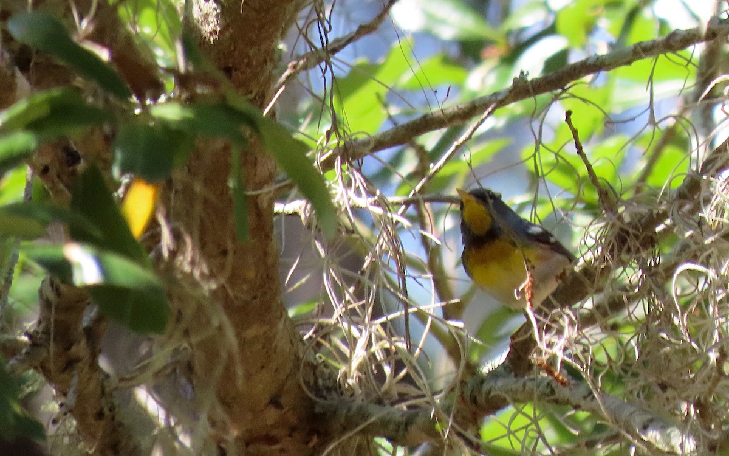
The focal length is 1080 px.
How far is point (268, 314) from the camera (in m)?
0.715
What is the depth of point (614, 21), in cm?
103.0
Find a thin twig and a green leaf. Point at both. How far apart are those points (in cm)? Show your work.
Thin twig: at (590, 170), depth ≈ 69.7 cm
Green leaf: at (272, 142), depth ≈ 46.9 cm
Gap in the image plane ≈ 18.6 cm
Depth gap = 69.7 - 46.9 = 22.8 cm
Total distance = √(gap in the image plane² + depth gap²) = √(18.6² + 22.8²) = 29.4 cm
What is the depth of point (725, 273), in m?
0.683
